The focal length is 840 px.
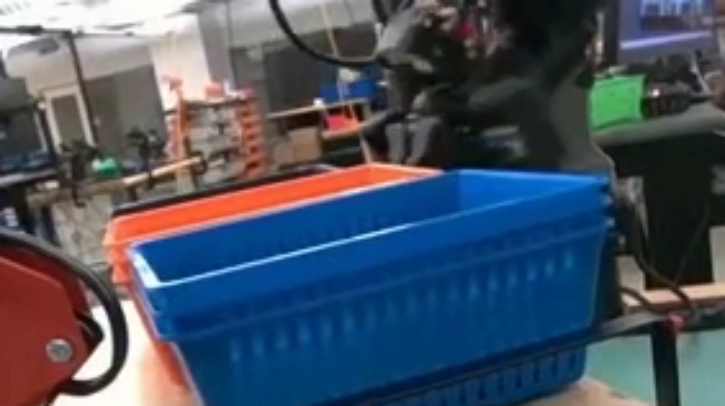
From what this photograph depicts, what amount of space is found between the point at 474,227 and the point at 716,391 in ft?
1.05

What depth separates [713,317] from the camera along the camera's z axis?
57.7 cm

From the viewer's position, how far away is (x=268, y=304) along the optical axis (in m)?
0.23

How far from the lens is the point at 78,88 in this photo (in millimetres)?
4702

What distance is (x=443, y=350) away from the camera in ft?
0.81

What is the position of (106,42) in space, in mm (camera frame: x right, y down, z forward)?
(-1469, -908, 4872)

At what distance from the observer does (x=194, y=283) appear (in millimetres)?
218

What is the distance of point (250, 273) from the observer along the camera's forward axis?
222 millimetres

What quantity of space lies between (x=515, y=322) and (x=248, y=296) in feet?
0.27

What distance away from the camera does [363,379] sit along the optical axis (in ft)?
0.79

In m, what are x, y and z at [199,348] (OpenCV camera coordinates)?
(-0.044, 0.039, 0.222)

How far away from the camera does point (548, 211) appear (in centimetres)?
24.7

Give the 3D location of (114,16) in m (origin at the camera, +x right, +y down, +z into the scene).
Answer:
(-1.415, -1.047, 4.856)

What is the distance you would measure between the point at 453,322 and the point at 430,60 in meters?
0.30

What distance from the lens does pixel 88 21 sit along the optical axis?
4848 mm
